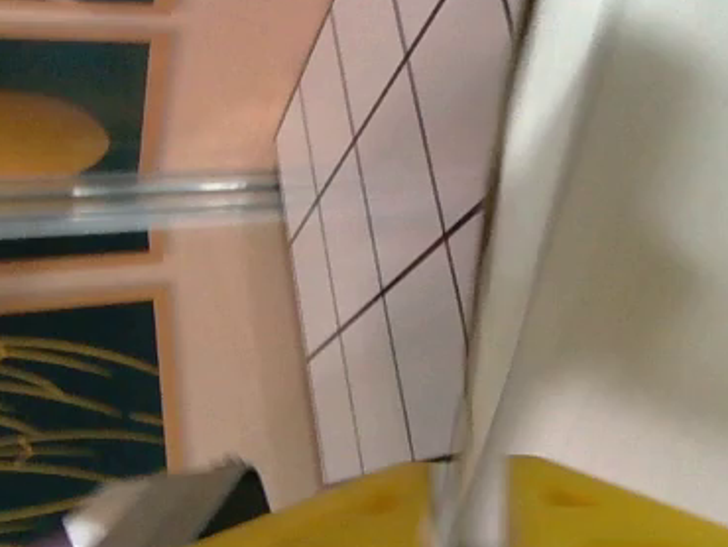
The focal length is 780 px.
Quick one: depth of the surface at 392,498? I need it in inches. 3.2 in
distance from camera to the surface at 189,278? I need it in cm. 75.2 cm
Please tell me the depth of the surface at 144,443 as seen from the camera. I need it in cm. 70.1 cm
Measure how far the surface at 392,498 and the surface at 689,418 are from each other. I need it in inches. 6.8 in
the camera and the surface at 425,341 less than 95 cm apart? yes
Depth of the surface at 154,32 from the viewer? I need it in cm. 52.0 cm
